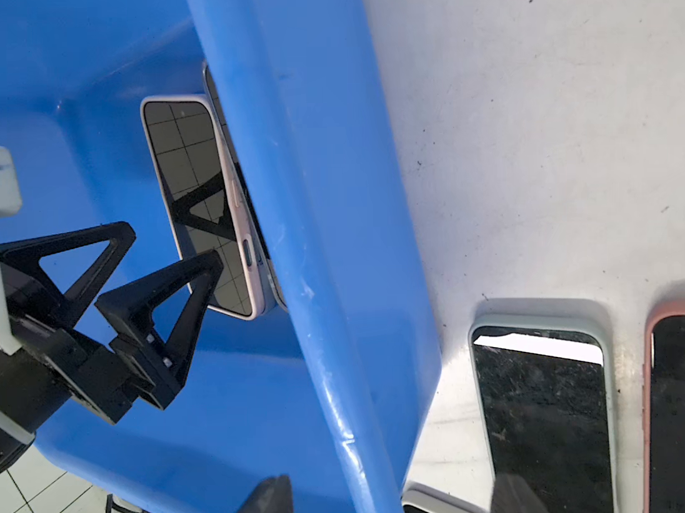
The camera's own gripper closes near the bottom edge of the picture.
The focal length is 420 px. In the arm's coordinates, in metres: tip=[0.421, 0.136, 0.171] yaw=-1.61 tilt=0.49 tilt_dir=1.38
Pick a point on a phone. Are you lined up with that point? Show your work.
Phone: at (192, 156)
Where the gripper would land: (532, 263)
Offset right in the image ≈ -0.243 m
Offset up in the image ≈ 0.032 m
Image right, in the arm's axes = (cos(yaw), sin(yaw)) = (cos(-1.61), sin(-1.61)) = (-0.039, -0.999)
Image up, in the arm's axes = (-sin(yaw), cos(yaw)) = (0.999, -0.039)
Move = offset right × image right + offset up × image up = -0.243 × (-0.039, -0.999) + 0.032 × (0.999, -0.039) = (0.041, 0.242) m
Goal = tip + move = (0.421, 0.136) + (0.041, 0.242) = (0.462, 0.378) m
Length of the move = √(0.041² + 0.242²) = 0.245 m
Lined up (within 0.02 m)? 0.245 ≥ 0.02, so no
